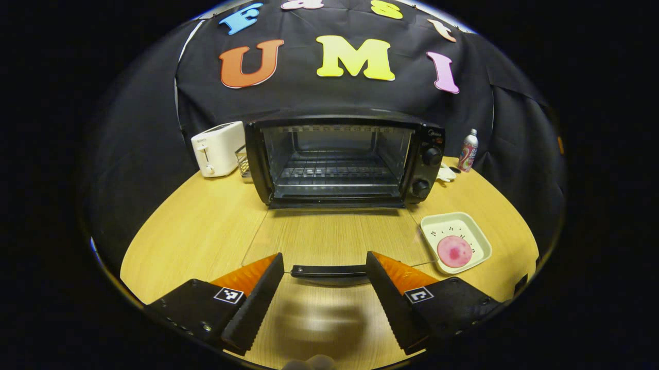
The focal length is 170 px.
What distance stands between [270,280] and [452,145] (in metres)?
0.969

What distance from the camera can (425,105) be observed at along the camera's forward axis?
1.842 ft

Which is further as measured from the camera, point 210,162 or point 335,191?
point 210,162

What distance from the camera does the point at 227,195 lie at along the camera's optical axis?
14.07 inches

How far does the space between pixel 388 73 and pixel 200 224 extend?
2.884ft

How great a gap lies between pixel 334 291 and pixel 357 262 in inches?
2.36

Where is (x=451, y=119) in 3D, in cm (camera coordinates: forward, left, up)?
(58.4, -63.2, 40.5)

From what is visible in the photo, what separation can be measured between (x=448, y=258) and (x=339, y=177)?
281mm

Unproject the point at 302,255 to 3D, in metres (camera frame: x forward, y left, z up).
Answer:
(0.228, 0.038, -0.114)

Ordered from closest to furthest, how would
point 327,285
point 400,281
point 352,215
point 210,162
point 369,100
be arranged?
point 400,281
point 327,285
point 352,215
point 210,162
point 369,100

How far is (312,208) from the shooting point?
1.044ft

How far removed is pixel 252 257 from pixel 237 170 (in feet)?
1.170

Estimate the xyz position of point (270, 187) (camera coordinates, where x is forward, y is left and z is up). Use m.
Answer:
(0.292, 0.106, 0.004)

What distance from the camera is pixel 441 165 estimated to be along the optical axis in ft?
1.490

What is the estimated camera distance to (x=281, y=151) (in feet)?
1.093

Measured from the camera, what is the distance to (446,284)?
0.207 feet

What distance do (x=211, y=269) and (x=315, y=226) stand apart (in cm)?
20.6

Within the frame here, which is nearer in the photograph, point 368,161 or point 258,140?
point 258,140

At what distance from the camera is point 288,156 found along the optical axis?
394 mm

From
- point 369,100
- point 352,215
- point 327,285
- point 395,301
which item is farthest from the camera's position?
point 369,100

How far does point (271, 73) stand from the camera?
48.1 cm

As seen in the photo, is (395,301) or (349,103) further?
(349,103)

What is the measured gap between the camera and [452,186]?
1.234 ft
